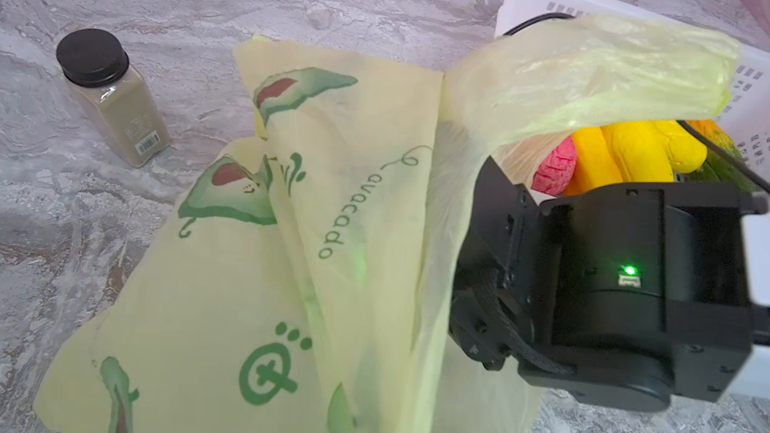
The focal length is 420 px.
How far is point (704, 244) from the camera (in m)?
0.160
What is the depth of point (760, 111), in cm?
47.1
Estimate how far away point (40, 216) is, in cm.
35.3
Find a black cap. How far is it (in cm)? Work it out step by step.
Pixel: (93, 59)
Opposite edges: (79, 30), (105, 84)
Apparent span = sqrt((105 - 79)^2 + (84 - 30)^2) = 60 px
Actual span: about 4.2 cm
Distance from the camera = focal length * actual span / apparent span = 420 * 4.2 / 60 = 29.4 cm
